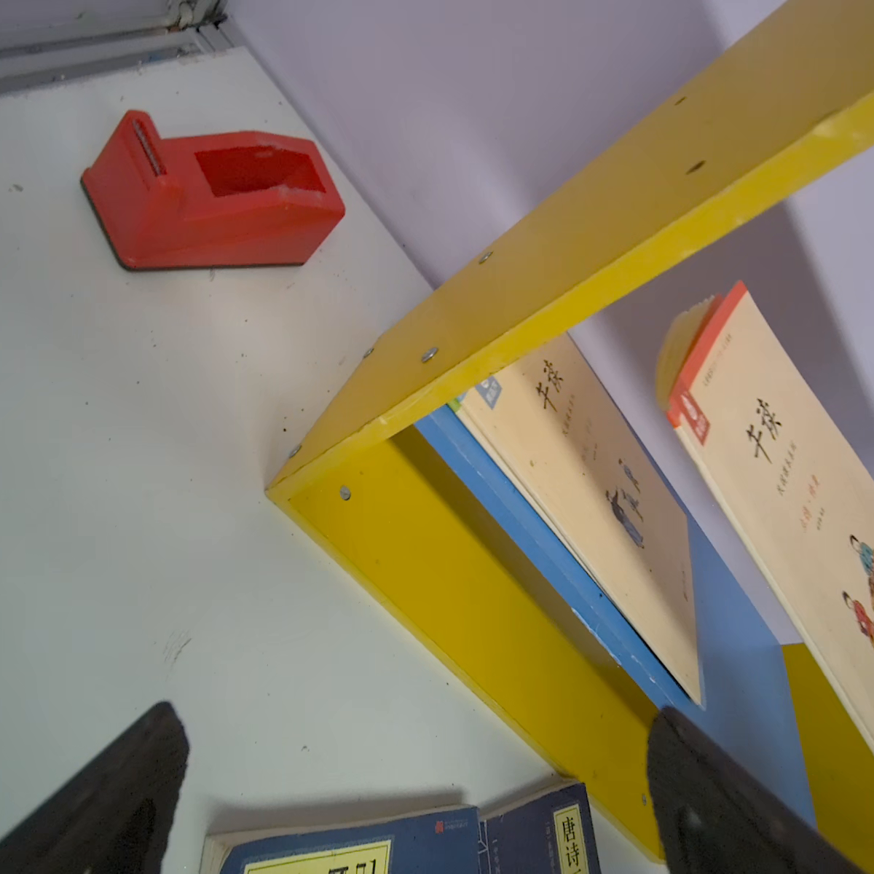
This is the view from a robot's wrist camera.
If you counted objects on each side of the photo's vertical midline, which side's count, right or left, would leave out the red tape dispenser?
A) right
B) left
-> A) right
Measuring each object's horizontal distance from the right edge of the image, which is closer, the red tape dispenser or the navy book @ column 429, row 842?
A) the red tape dispenser
B) the navy book
-> B) the navy book
